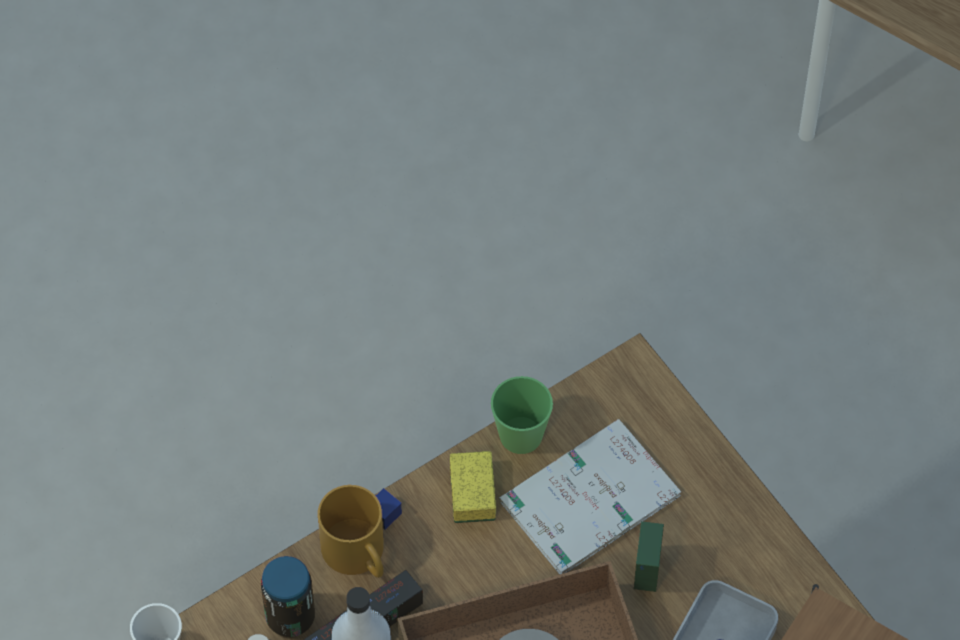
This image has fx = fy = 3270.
| the spot at pixel column 584, row 468 observed depth | 4.58 m |
| the sponge seen at column 472, row 487 camera depth | 4.54 m |
| closest to lens, the spot at pixel column 607, row 151 or the book seen at column 590, row 497 | The book seen at column 590, row 497 |
